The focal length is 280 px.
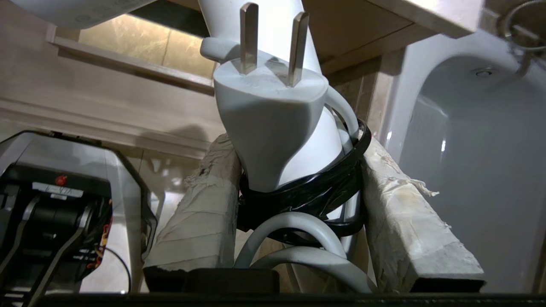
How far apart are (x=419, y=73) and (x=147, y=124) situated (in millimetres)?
703

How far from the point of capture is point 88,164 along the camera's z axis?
0.777 meters

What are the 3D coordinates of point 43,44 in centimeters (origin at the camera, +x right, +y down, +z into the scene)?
(-51.8, -24.5, 61.2)

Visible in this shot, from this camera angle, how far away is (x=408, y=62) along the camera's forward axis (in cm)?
65.3

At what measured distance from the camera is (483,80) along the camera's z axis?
889 millimetres

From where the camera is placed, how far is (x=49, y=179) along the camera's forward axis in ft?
2.486

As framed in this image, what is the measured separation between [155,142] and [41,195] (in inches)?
14.47

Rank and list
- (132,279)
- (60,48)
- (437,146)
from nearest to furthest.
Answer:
(60,48)
(132,279)
(437,146)

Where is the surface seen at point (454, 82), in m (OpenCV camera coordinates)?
(0.630, -0.248, 0.947)

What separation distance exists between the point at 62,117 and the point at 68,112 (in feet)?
0.061

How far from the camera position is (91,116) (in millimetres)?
666

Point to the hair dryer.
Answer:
(273, 106)

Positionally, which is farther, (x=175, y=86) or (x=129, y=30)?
(x=129, y=30)

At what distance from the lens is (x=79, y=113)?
2.150 ft

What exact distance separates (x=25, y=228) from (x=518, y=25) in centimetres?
153.1

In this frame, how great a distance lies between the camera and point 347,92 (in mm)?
726

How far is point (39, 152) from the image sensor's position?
75.2 cm

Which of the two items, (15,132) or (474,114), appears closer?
(15,132)
